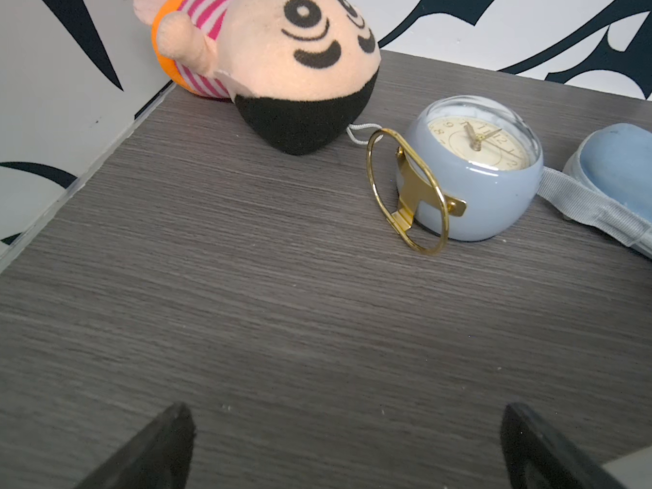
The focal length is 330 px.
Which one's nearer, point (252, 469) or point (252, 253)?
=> point (252, 469)
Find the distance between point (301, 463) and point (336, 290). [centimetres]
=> roughly 7.9 cm
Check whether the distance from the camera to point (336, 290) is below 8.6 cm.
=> no
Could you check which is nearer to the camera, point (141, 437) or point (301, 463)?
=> point (141, 437)
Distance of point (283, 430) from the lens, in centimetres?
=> roughly 14.3 cm
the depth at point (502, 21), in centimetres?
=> roughly 34.3 cm
